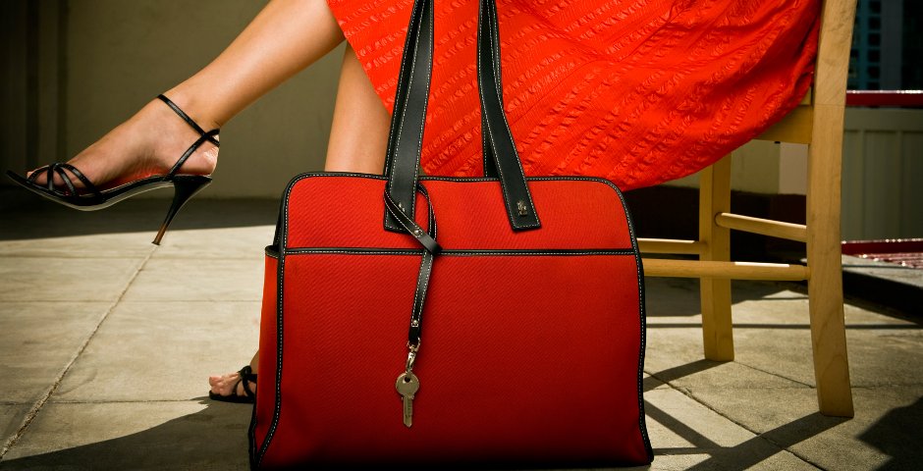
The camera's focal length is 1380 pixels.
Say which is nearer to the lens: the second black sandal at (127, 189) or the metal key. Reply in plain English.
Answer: It looks like the metal key is nearer.
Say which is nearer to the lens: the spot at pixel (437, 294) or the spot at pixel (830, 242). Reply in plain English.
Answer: It looks like the spot at pixel (437, 294) is nearer.
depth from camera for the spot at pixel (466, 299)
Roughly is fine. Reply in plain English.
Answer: Maybe 1.4 meters.
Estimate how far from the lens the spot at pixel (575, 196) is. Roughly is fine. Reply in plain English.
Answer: About 1.4 meters from the camera.
